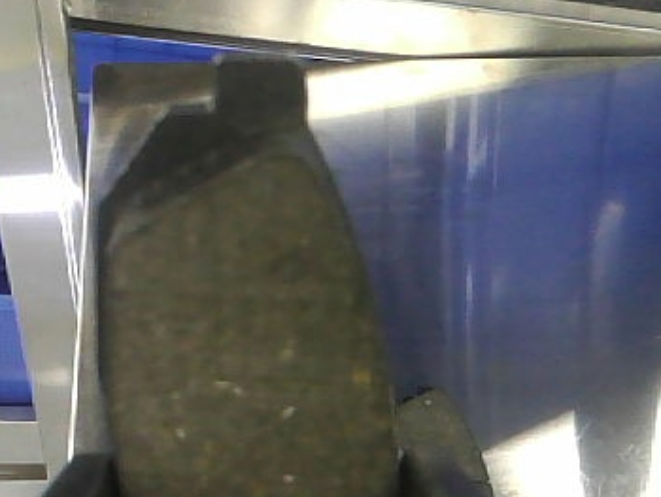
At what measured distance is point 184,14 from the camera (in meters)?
0.597

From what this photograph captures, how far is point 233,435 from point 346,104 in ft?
1.647

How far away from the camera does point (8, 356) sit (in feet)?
2.837

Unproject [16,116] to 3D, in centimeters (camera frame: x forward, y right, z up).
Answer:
(61.5, -21.0, 8.8)

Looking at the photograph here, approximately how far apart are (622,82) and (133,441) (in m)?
0.597

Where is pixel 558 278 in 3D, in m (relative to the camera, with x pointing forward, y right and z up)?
(0.489, 0.116, -0.016)

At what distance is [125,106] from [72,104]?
0.065m

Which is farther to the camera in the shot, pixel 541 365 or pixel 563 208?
pixel 563 208

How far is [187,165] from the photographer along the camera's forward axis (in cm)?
10.7

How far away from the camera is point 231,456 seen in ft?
0.333

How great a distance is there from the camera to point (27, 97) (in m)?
0.606

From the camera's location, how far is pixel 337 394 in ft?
0.340

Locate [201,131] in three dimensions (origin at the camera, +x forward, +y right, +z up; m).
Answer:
(0.109, -0.015, 0.014)

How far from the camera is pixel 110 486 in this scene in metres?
0.102

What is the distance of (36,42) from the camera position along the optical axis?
1.912ft

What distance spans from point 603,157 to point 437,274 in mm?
157

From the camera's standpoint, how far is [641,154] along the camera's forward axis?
0.583 m

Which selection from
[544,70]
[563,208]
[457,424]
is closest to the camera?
[457,424]

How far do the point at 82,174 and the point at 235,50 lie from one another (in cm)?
14.2

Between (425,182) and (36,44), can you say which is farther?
(36,44)

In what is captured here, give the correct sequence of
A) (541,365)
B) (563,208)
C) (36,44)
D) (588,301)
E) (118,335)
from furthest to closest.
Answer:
(36,44), (563,208), (588,301), (541,365), (118,335)

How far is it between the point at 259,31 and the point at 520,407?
0.316 m

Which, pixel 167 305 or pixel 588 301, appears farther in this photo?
pixel 588 301
